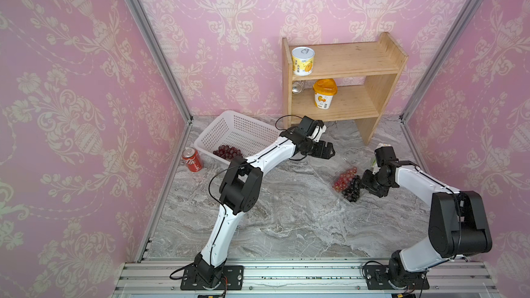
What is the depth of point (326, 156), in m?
0.859
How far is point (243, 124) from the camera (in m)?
1.120
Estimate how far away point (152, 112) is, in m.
0.950
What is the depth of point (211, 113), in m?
1.259
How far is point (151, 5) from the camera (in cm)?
83.3
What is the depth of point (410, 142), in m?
1.156
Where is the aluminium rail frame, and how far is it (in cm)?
(339, 283), 74.5 cm
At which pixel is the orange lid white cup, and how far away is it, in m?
(324, 89), 0.895 m
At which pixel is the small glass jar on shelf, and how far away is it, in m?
(297, 86), 0.965 m
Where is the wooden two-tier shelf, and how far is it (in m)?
(355, 83), 1.100 m
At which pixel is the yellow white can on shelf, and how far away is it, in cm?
(302, 57), 71.6 cm
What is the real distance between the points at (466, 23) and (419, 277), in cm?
90.4
